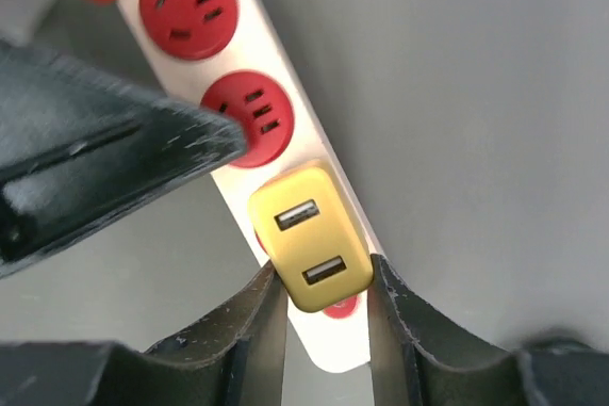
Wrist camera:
Does the yellow USB plug measure narrower than 7.1 cm? (yes/no)

yes

From the yellow USB plug at pixel 303,220, in which camera directions and by how much does the white power strip at pixel 336,342 lie? Left/right, up/down, forward/back please. Answer in cm. Positive means right and down and forward.

[1.0, 5.6, 5.6]

